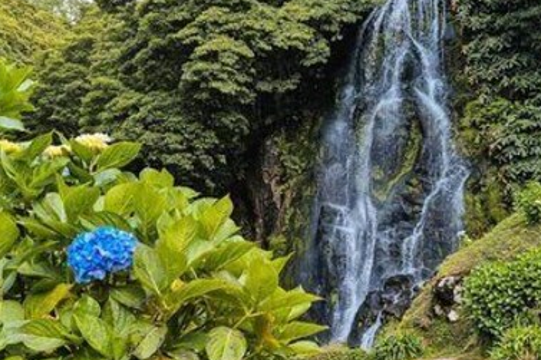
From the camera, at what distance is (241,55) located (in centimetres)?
1497

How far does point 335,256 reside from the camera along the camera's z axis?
13850 millimetres

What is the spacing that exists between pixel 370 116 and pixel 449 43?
226 centimetres

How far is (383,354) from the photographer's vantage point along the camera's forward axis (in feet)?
27.6

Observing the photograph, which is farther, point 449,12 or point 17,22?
point 17,22

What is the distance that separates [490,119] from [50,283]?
474 inches

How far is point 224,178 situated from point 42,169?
14317 mm

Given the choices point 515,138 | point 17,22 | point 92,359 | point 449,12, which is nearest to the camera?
point 92,359

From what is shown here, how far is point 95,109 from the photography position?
17.8 meters

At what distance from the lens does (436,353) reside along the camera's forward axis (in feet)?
27.7

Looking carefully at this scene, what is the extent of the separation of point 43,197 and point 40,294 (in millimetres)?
319

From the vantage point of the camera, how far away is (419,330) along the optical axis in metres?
8.96

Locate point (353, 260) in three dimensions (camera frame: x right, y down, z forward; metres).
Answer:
(1.62, 1.54, 13.45)

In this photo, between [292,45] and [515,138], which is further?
[292,45]

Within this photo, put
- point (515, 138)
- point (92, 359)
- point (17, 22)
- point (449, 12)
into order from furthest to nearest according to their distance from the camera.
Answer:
point (17, 22)
point (449, 12)
point (515, 138)
point (92, 359)

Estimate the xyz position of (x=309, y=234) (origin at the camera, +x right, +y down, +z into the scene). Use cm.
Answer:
(84, 114, 1474)

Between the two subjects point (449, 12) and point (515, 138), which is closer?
point (515, 138)

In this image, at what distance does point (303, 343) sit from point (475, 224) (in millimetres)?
11102

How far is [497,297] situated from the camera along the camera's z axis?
7.83m

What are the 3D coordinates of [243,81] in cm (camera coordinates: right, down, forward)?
(-52, -206, 1492)

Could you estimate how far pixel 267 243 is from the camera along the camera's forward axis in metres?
15.9

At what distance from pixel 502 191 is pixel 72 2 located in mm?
40857

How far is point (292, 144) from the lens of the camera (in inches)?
638
